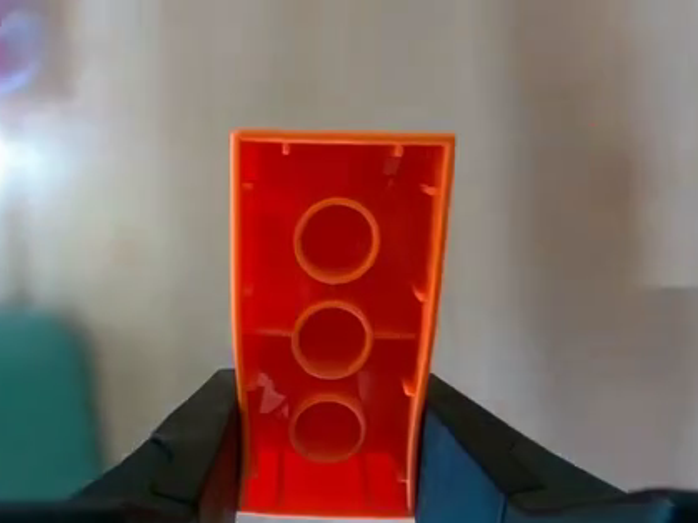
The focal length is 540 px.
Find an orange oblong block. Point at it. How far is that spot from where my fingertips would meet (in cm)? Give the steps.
Where the fingertips would meet: at (322, 399), depth ≈ 11.0 cm
Orange oblong block: at (340, 194), depth ≈ 8.1 cm
Forward = object depth - fingertip depth = 8.1 - 11.0 = -2.9 cm
Right of the fingertips ≈ 0.0 cm
Down from the fingertips ≈ -3.6 cm
Straight-line distance = √(forward² + right² + down²) = √((-2.9)² + 0.0² + (-3.6)²) = 4.6 cm
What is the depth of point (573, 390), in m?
0.177
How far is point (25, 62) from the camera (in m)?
0.254
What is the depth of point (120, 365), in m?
0.265
